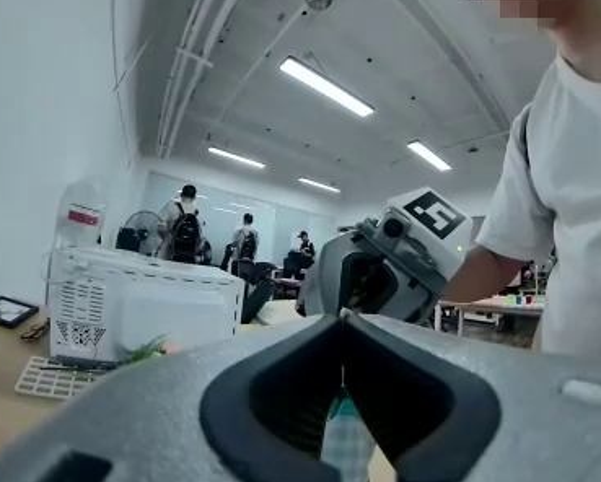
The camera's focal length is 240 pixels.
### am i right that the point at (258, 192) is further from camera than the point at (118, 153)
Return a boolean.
True

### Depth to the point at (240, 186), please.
5.62m

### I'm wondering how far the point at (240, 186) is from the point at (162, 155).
1.85m

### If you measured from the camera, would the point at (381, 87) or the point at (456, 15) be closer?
The point at (456, 15)

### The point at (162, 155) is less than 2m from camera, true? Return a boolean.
False

